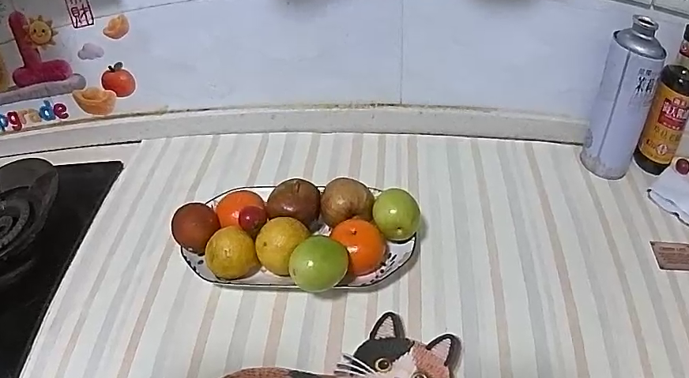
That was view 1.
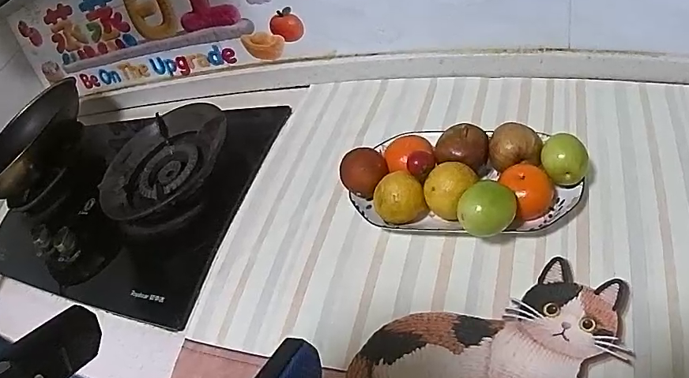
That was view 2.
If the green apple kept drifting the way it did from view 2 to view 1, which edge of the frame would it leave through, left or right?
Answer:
left
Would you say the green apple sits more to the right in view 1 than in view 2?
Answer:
no
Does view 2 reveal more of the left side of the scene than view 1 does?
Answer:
yes
